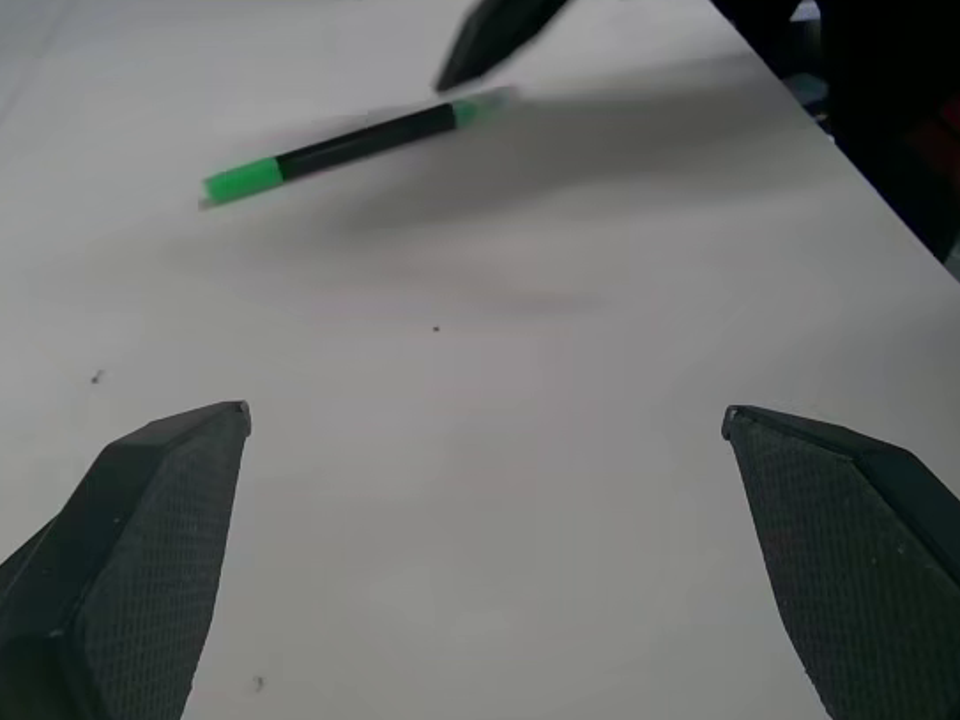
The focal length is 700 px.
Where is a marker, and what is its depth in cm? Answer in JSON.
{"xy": [269, 174], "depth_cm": 29.9}
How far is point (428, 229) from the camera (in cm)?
26.9
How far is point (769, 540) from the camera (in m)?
0.09
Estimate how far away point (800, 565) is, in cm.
8.4
